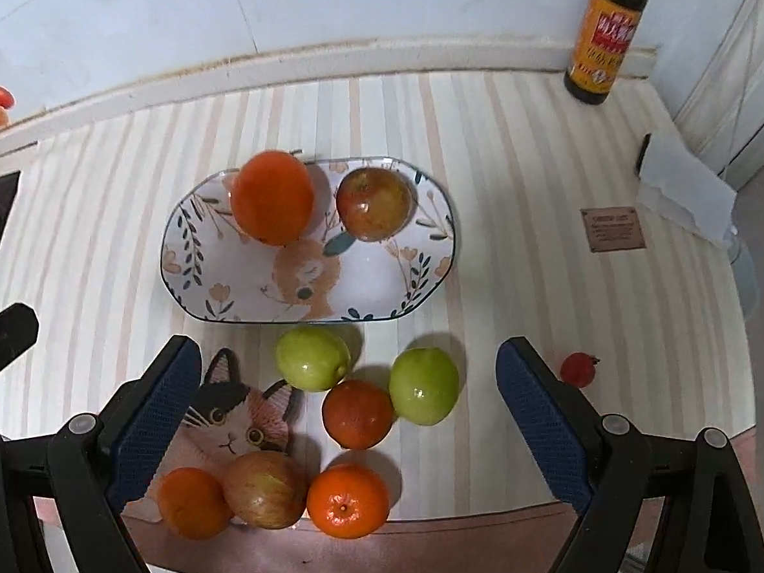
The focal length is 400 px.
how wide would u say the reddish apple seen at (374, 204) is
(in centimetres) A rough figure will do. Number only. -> 7
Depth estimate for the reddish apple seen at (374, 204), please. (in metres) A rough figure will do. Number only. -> 0.33
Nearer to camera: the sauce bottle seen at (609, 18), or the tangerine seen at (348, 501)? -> tangerine
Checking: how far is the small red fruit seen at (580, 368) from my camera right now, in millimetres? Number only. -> 281
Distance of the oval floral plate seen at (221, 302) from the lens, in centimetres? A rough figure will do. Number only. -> 36
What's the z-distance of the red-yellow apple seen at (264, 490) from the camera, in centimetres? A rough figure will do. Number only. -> 24
